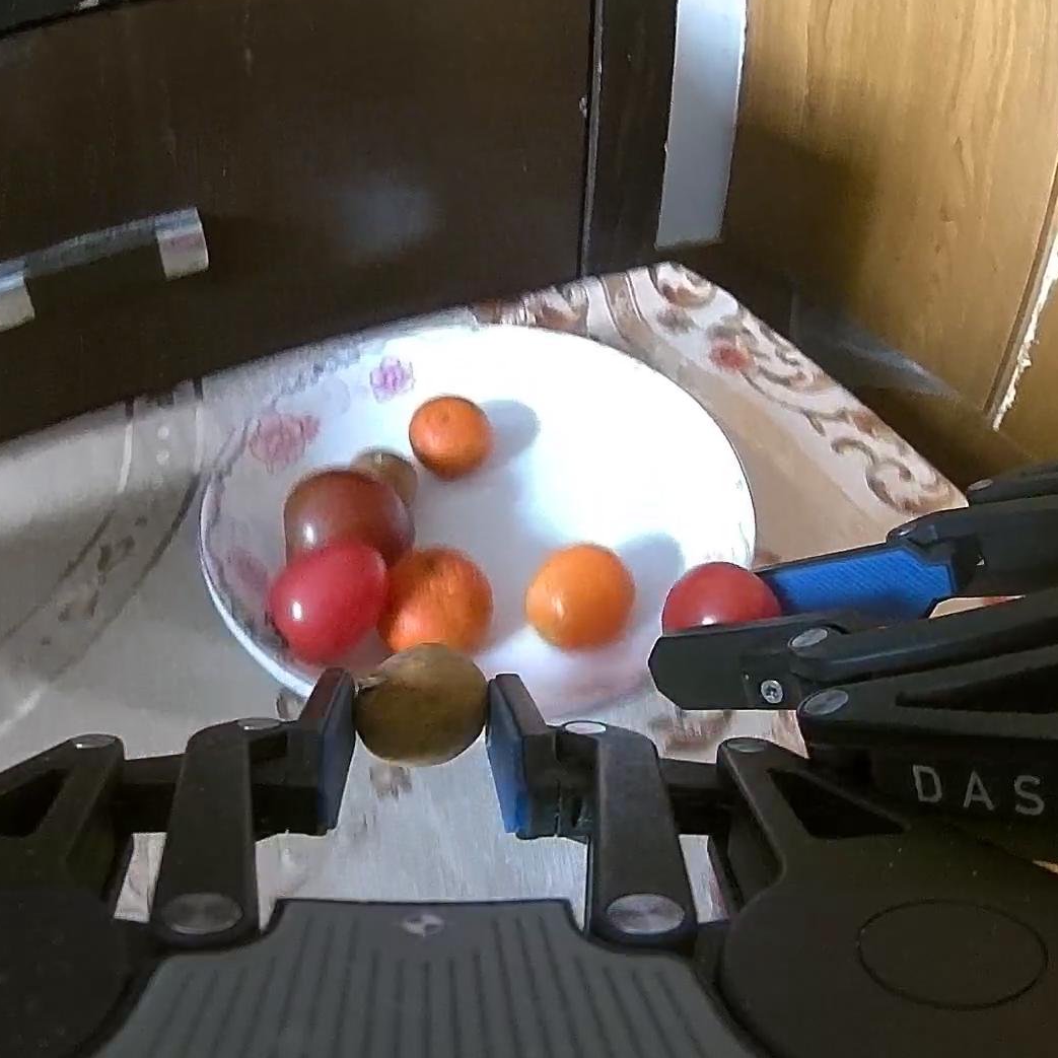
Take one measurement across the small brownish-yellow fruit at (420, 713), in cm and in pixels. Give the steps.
Actual size: about 2.5 cm
Edges: (420, 645), (420, 765)
Apparent size = 765 - 645 = 120 px
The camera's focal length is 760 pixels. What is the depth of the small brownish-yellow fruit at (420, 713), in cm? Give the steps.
Distance = focal length * actual size / apparent size = 760 * 2.5 / 120 = 15.8 cm
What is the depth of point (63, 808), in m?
0.075
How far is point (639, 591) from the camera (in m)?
0.240
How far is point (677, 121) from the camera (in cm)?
77.6
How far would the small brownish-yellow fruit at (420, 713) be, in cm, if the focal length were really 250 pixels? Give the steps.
Distance = focal length * actual size / apparent size = 250 * 2.5 / 120 = 5.2 cm
